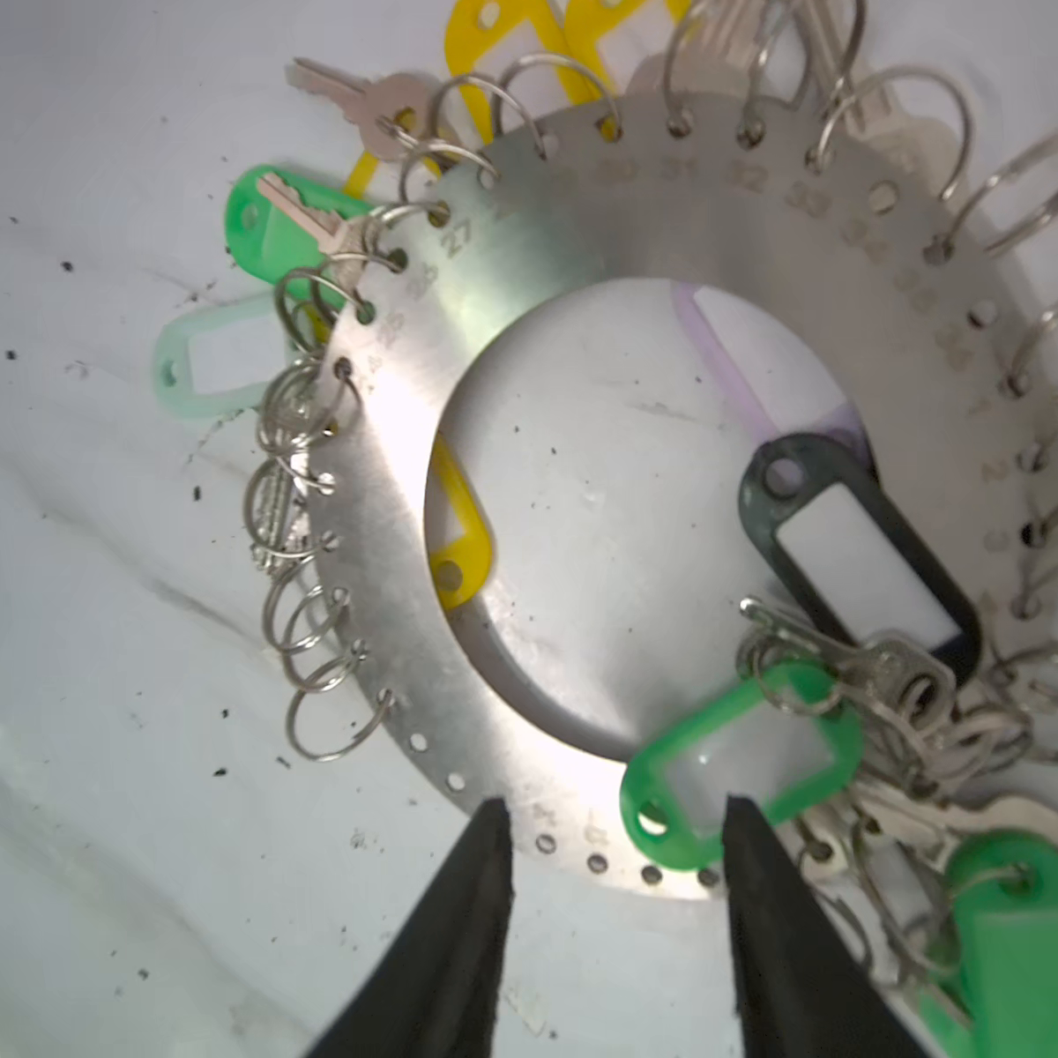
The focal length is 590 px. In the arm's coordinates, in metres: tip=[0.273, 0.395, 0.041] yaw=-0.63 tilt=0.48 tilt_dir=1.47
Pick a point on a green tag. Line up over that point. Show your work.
Green tag: at (755, 751)
Spot straight below the gripper: (635, 767)
Error right in the picture ≈ 0.022 m
Error up in the picture ≈ 0.005 m
Picture right, in the arm's axes = (cos(yaw), sin(yaw)) = (cos(-0.63), sin(-0.63)) = (0.808, -0.589)
Picture up, in the arm's axes = (-sin(yaw), cos(yaw)) = (0.589, 0.808)
Move = error right × picture right + error up × picture up = 0.022 × (0.808, -0.589) + 0.005 × (0.589, 0.808) = (0.021, -0.009) m
New position = tip + move = (0.273, 0.395) + (0.021, -0.009) = (0.294, 0.386) m
Distance to move = √(0.021² + (-0.009)²) = 0.023 m
Lined up already (within 0.02 m)? 0.023 ≥ 0.02, so no
